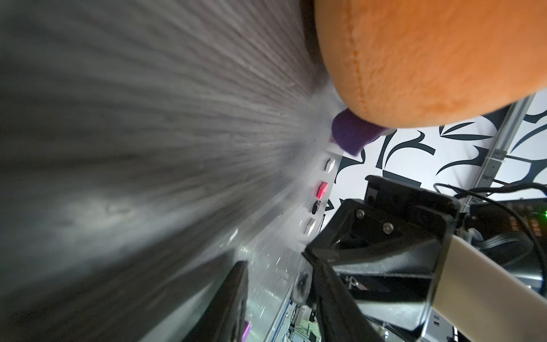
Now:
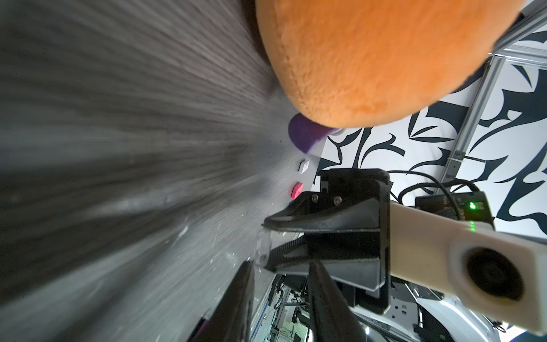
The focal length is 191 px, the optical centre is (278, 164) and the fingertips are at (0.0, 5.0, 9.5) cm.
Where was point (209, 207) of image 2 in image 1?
[255, 210]
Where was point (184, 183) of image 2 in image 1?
[239, 187]
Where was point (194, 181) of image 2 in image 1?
[246, 184]
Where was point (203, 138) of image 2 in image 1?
[257, 141]
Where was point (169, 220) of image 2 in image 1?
[225, 223]
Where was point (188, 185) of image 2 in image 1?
[242, 188]
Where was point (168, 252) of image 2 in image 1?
[222, 255]
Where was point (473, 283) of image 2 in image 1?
out of view
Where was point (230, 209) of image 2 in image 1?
[269, 212]
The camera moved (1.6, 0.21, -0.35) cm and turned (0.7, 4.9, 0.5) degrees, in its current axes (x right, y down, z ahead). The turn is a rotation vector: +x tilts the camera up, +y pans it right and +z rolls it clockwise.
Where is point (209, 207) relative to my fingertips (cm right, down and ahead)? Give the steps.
In image 1: (255, 210)
Lens distortion: small
With the camera's turn undone = (255, 210) rotated by (-0.7, -4.9, -0.5) degrees = (239, 213)
Shift in x = 239 − 209 = 30 px
Pixels from centre = 239 − 278 = -39 px
Depth = (focal length × move right − pixels from centre × move ahead) / shift = (191 × 1.6 − (-39) × (-0.35)) / 30 = (305.6 − 13.65) / 30 = 291.95 / 30 = 9.7 cm
Right of the camera ≈ -3.5 cm
Down from the camera ≈ 2.0 cm
Offset = (right, down, depth) − fingertips = (-3.5, 2.0, 9.7) − (0.0, 5.0, 9.5) = (-3.5, -3.0, 0.2) cm
Would closing now pinch that exact spot? no
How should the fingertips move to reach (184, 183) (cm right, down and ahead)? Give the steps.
In image 1: (239, 187)
Lens distortion: small
With the camera's turn undone = (239, 187) rotated by (-0.7, -4.9, -0.5) degrees = (222, 190)
Shift in x = 222 − 184 = 38 px
Pixels from centre = 222 − 278 = -56 px
Depth = (focal length × move right − pixels from centre × move ahead) / shift = (191 × 1.6 − (-56) × (-0.35)) / 38 = (305.6 − 19.6) / 38 = 286 / 38 = 7.5 cm
Right of the camera = (x − centre x) × depth / focal length = (184 − 278) × 7.5 / 191 = -3.7 cm
Down from the camera = (y − centre y) × depth / focal length = (183 − 164) × 7.5 / 191 = 0.7 cm
Offset = (right, down, depth) − fingertips = (-3.7, 0.7, 7.5) − (0.0, 5.0, 9.5) = (-3.7, -4.3, -2.0) cm
Would closing now pinch that exact spot? no
